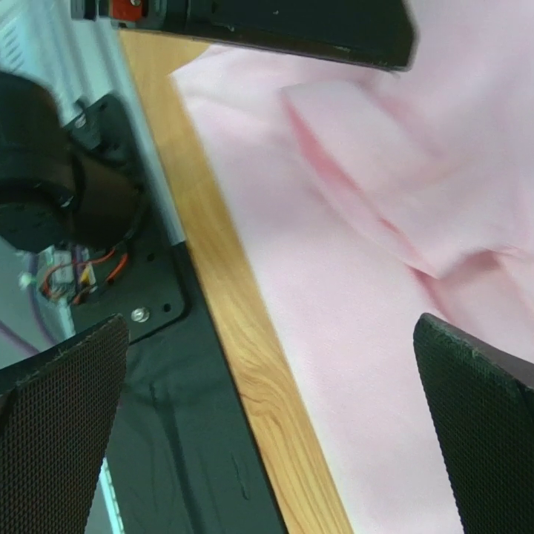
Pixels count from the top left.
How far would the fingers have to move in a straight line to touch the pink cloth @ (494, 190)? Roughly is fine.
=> 180 mm
